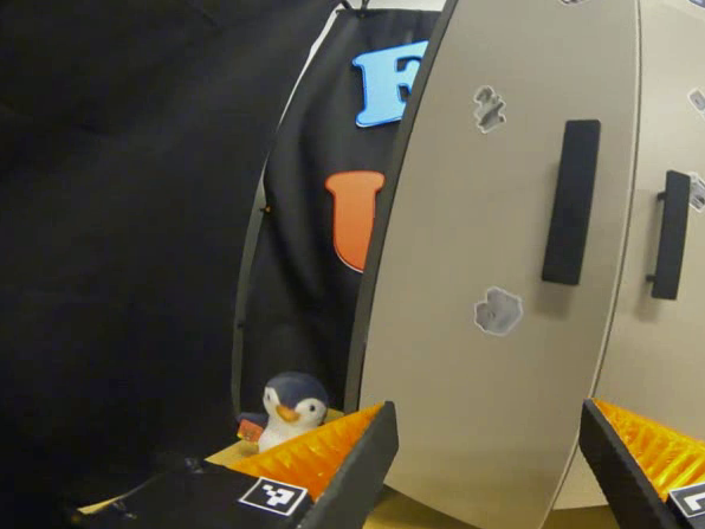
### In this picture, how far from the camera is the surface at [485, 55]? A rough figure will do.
roughly 36 cm

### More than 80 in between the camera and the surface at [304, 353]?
no

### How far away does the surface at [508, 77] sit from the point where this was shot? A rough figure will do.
roughly 33 cm

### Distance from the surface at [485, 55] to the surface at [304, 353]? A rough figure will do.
roughly 96 cm

